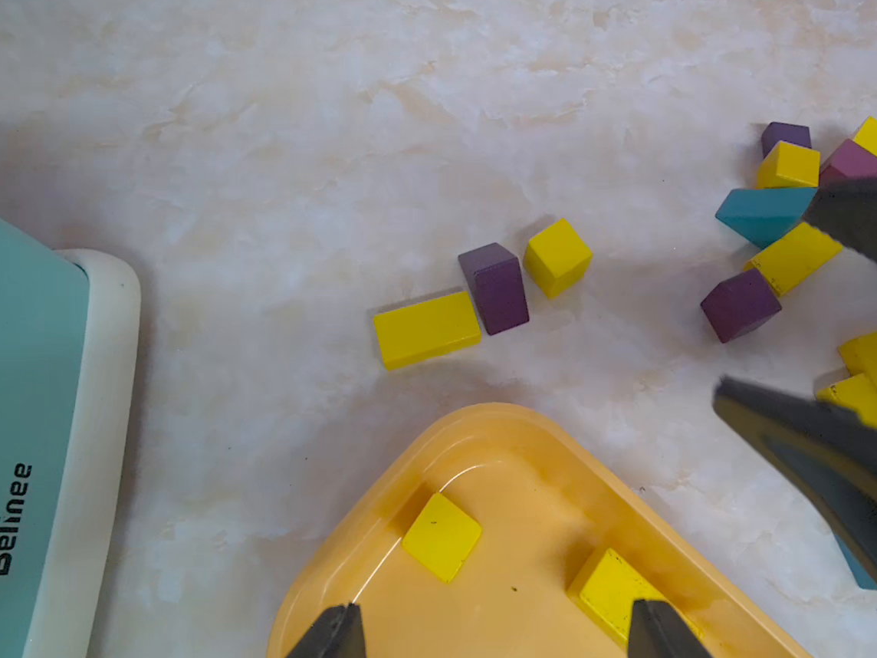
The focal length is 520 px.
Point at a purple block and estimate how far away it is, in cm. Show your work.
Pixel: (494, 269)
Edge pixels: (483, 246), (512, 327)
Apparent size = √((512 − 483)² + (327 − 246)²) = 86 px
Real size ≈ 5.1 cm
Distance from the camera = focal length × real size / apparent size = 520 × 5.1 / 86 = 30.8 cm
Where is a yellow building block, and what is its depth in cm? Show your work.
Pixel: (560, 256)
Edge pixels: (538, 234), (575, 281)
Apparent size = √((575 − 538)² + (281 − 234)²) = 60 px
Real size ≈ 3.6 cm
Distance from the camera = focal length × real size / apparent size = 520 × 3.6 / 60 = 31.2 cm
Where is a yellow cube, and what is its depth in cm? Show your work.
Pixel: (442, 537)
Edge pixels: (415, 519), (467, 555)
Apparent size = √((467 − 415)² + (555 − 519)²) = 63 px
Real size ≈ 3.0 cm
Distance from the camera = focal length × real size / apparent size = 520 × 3.0 / 63 = 24.8 cm
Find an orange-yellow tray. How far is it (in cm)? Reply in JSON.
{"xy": [478, 646], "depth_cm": 26.3}
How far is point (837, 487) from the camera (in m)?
0.133
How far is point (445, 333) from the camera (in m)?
0.308
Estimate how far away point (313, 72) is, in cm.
38.6
